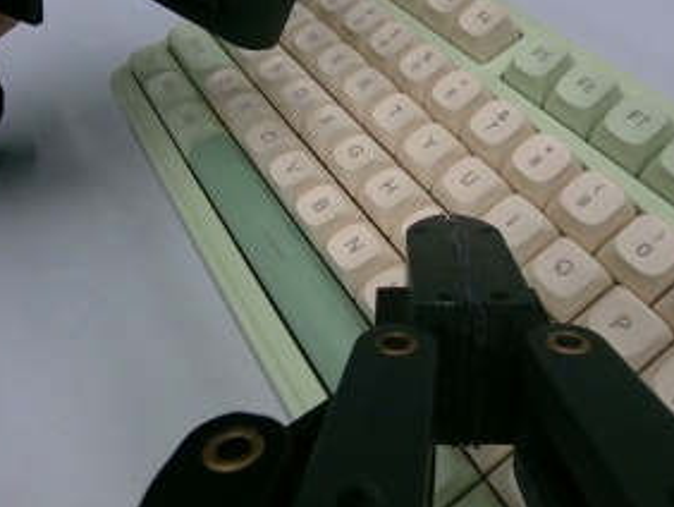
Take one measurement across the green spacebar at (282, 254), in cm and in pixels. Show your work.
True size ≈ 1.7 cm
Endpoints: (256, 272), (306, 240)
Size in pixels = √((306 - 256)² + (272 - 240)²) = 59 px
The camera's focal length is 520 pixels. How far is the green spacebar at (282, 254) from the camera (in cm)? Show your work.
Depth = focal length × true size / size in pixels = 520 × 1.7 / 59 = 15.0 cm
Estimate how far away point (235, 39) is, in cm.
15.4
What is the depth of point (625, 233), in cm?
13.1
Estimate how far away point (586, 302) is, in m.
0.128
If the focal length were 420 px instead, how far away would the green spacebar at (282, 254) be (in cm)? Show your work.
Depth = focal length × true size / size in pixels = 420 × 1.7 / 59 = 12.1 cm
